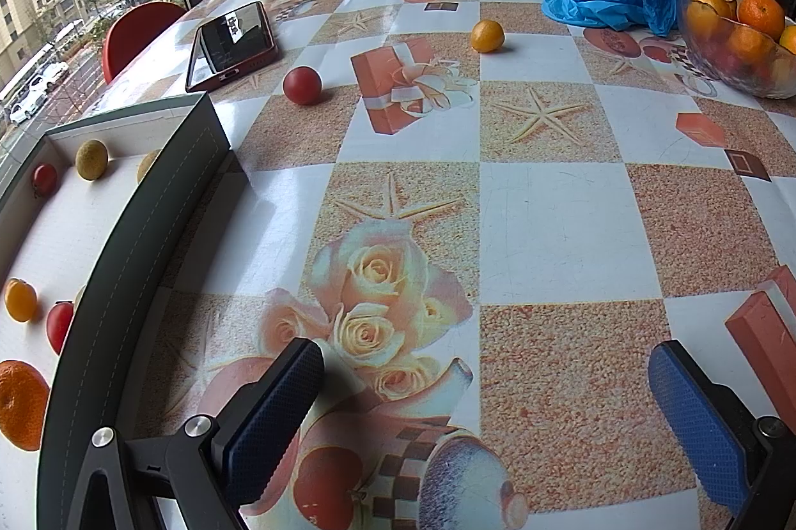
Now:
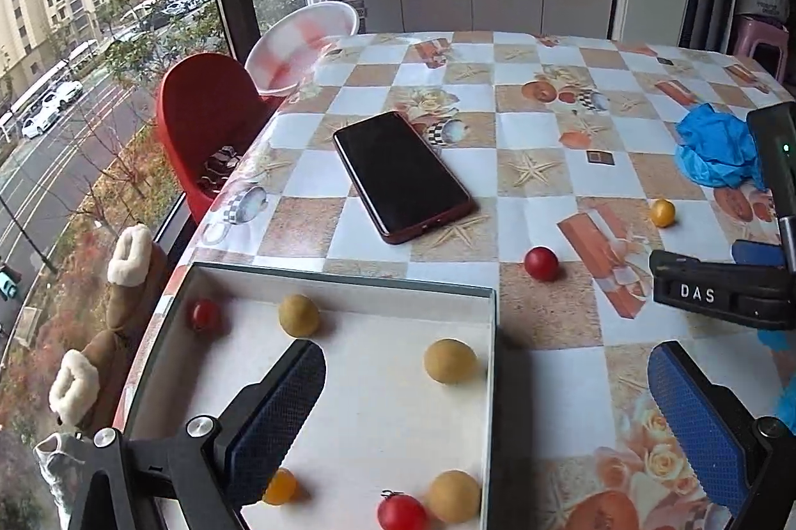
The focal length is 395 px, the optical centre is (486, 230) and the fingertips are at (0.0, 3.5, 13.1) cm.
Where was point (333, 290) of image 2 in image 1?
[114, 129]
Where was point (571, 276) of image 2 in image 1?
[337, 97]
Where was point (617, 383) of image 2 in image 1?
[332, 206]
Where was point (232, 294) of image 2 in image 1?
[70, 159]
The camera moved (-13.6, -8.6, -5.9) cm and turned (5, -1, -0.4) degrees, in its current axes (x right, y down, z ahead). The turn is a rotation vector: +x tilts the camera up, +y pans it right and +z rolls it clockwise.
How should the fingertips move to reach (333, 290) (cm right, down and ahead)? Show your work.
Same point in image 1: (114, 129)
Lens distortion: too large to triangulate
Estimated depth ≈ 22.4 cm
Right of the camera ≈ -9.2 cm
Down from the camera ≈ 3.6 cm
From the fingertips = (right, down, depth) - fingertips = (-9.2, 3.6, 22.4) - (0.0, 3.5, 13.1) = (-9.2, 0.1, 9.3) cm
Between the fingers? no
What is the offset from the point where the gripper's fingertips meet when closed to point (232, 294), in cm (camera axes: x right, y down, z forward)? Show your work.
Same point in image 1: (70, 159)
Lens distortion: too large to triangulate
Estimated depth ≈ 23.6 cm
Right of the camera ≈ -18.0 cm
Down from the camera ≈ 4.5 cm
From the fingertips = (right, down, depth) - fingertips = (-18.0, 4.5, 23.6) - (0.0, 3.5, 13.1) = (-18.0, 1.0, 10.5) cm
Between the fingers? no
